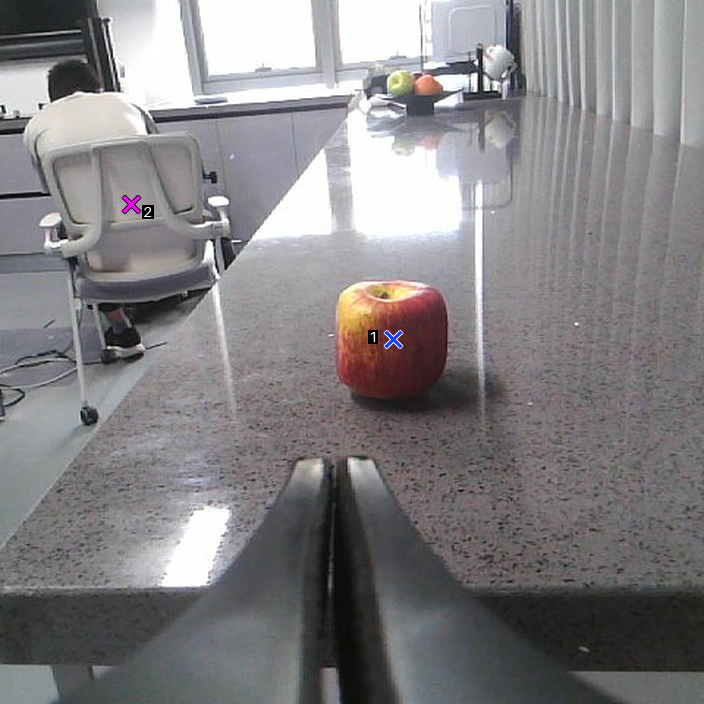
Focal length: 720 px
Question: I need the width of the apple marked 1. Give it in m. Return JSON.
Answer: {"estimate_m": 0.06}

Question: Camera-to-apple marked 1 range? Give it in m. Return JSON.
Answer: {"estimate_m": 0.40}

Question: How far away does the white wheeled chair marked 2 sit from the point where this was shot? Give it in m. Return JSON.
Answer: {"estimate_m": 2.12}

